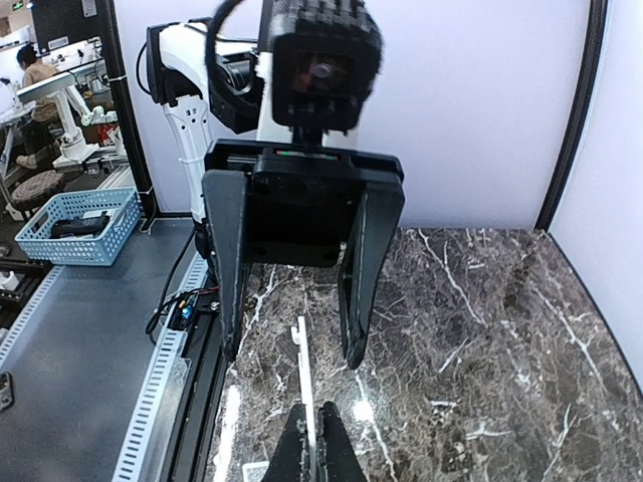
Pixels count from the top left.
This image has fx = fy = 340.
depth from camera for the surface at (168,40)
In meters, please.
That's 0.353 meters.
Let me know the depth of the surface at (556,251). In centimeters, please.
Close to 67.4 centimeters.
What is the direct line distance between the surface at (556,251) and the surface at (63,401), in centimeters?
Straight line: 103.5 centimeters.
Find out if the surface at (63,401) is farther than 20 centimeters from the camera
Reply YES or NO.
YES
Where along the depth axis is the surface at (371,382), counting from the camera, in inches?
It's roughly 18.2 inches from the lens.
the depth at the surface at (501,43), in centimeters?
The surface at (501,43) sits about 53.8 centimeters away.
